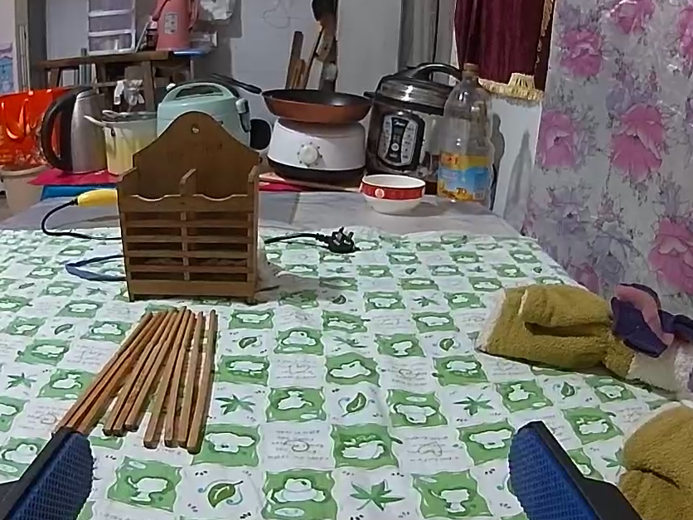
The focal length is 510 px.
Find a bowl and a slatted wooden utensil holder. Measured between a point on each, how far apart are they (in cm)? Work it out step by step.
Bowl: at (391, 194), depth ≈ 91.6 cm
Slatted wooden utensil holder: at (188, 201), depth ≈ 51.1 cm
Offset in the image plane ≈ 29.2 cm
Depth offset = 91.6 - 51.1 = 40.5 cm
Straight-line distance = sqrt(offset in the image plane^2 + depth offset^2) = sqrt(29.2^2 + 40.5^2) = 49.9 cm
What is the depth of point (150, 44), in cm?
218.2
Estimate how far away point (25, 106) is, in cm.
191.9
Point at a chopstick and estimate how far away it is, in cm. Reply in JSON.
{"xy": [207, 358], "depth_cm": 43.5}
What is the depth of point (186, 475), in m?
0.30
